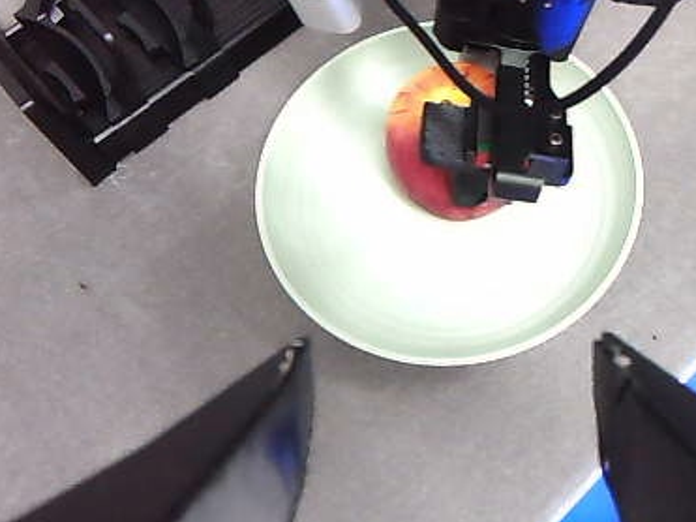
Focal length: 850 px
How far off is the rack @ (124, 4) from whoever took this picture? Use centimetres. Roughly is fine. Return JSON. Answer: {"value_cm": 53}
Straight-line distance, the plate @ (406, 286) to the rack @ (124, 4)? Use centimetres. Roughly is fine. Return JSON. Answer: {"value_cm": 25}
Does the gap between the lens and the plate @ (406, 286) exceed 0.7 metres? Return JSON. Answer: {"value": false}
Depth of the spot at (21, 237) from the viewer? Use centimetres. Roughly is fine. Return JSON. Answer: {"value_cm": 50}
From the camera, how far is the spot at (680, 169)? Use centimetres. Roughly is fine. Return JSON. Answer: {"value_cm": 44}
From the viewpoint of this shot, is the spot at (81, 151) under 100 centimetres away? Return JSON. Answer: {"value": true}
